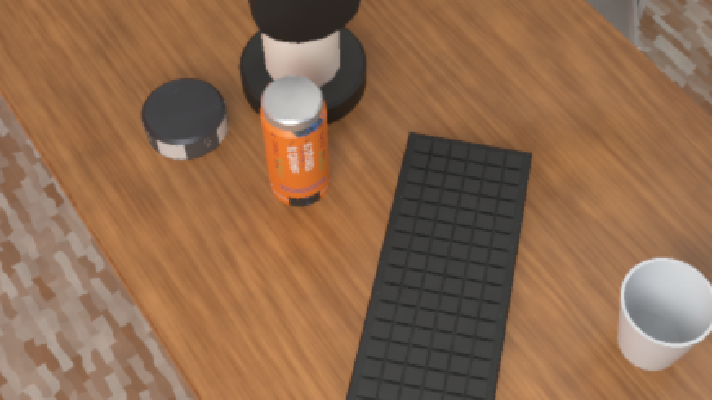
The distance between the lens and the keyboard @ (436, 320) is 99.9cm.
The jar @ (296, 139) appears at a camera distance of 97.4cm.
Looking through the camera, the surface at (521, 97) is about 114.9cm away.
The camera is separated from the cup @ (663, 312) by 100.3cm.
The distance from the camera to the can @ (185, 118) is 109.7cm.
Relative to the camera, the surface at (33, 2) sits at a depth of 122.7cm.
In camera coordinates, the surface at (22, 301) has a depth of 199.0cm.
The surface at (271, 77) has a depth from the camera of 112.3cm.
